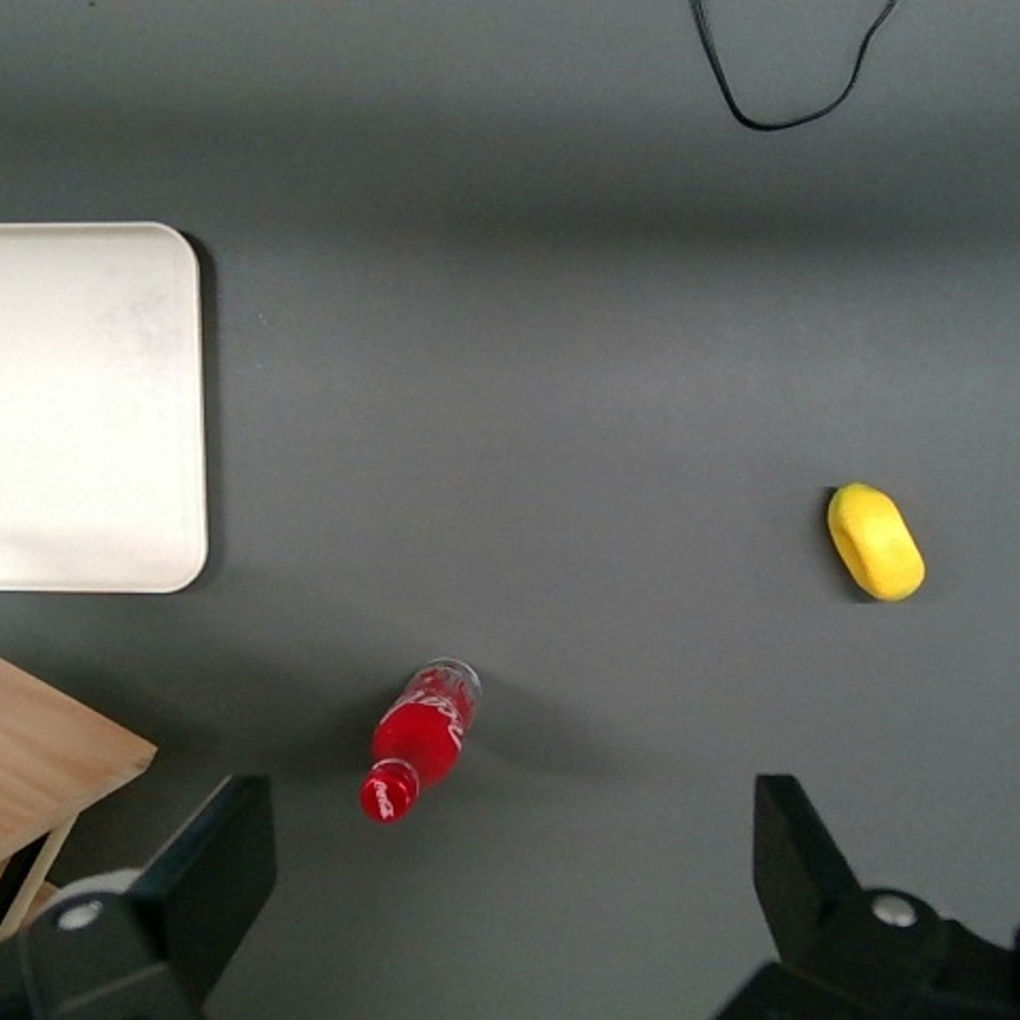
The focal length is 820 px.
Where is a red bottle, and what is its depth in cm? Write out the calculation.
Position in the image: (415, 744)
Edge pixels: (382, 722), (456, 759)
Apparent size = √((456 − 382)² + (759 − 722)²) = 83 px
Physical size ≈ 5.0 cm
Distance = focal length × physical size / apparent size = 820 × 5.0 / 83 = 49.4 cm
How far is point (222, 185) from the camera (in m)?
0.590
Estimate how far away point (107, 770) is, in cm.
42.8
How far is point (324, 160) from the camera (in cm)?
58.7
